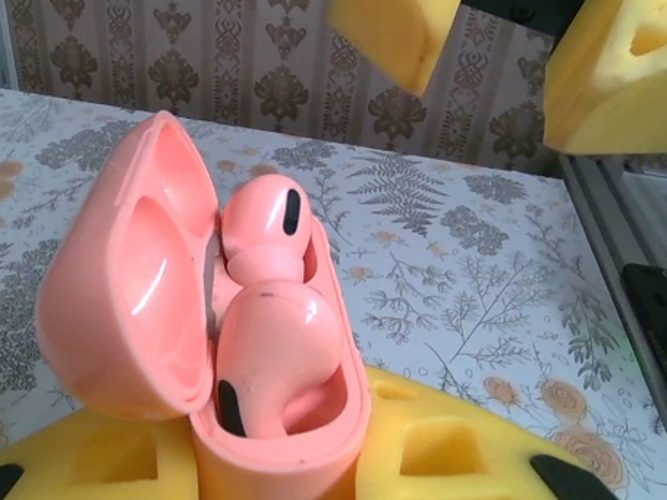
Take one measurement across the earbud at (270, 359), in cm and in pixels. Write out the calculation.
Physical size ≈ 1.4 cm
Edge pixels: (216, 359), (339, 359)
Apparent size = 339 − 216 = 123 px
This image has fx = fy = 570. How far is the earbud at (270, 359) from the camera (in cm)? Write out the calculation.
Depth = focal length × physical size / apparent size = 570 × 1.4 / 123 = 6.5 cm
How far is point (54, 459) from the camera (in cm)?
6.4
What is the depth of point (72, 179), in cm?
54.4
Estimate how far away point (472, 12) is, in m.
0.597
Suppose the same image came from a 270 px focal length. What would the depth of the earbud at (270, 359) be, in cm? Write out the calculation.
Depth = focal length × physical size / apparent size = 270 × 1.4 / 123 = 3.1 cm
